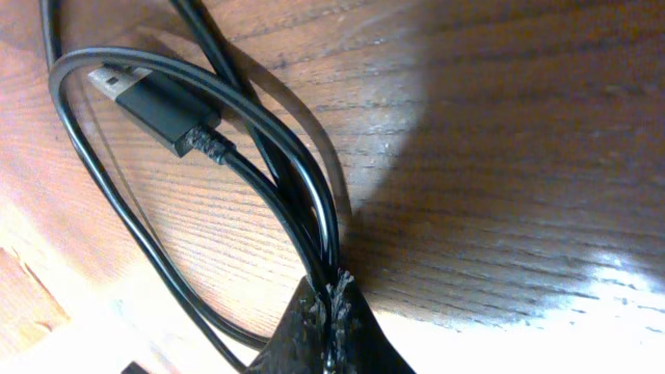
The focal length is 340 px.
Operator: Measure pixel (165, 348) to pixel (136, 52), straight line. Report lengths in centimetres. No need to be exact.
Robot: 28 centimeters
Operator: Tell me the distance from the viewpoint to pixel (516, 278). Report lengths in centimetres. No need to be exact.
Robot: 6 centimeters
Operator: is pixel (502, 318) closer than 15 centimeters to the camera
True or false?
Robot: true
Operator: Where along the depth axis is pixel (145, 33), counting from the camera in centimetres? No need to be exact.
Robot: 9 centimeters
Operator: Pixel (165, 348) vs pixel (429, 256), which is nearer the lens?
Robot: pixel (429, 256)
